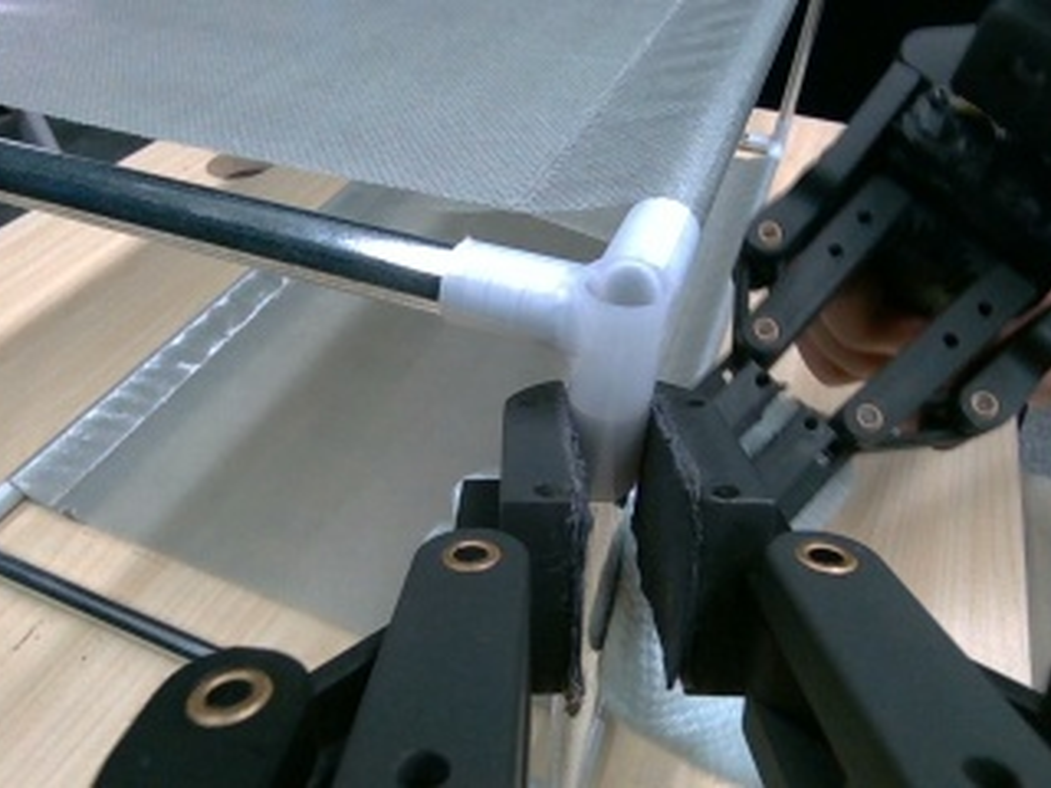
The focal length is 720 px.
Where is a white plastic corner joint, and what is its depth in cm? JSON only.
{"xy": [592, 306], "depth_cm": 8.6}
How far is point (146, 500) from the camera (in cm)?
30.9
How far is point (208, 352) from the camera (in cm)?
37.4
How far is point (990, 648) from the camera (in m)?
0.26
